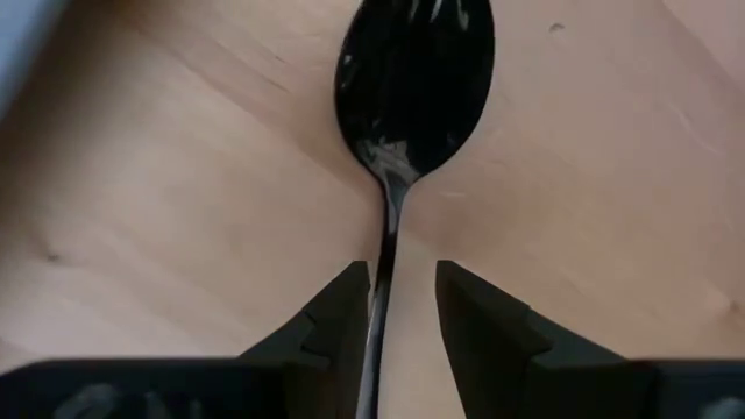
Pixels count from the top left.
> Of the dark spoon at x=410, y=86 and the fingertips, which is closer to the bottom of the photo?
the fingertips
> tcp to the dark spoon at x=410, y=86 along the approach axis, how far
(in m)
0.008
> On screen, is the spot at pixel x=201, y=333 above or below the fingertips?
below
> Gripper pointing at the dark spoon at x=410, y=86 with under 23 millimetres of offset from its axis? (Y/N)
N
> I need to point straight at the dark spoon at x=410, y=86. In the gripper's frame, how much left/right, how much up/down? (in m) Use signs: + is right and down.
(-0.001, -0.051)
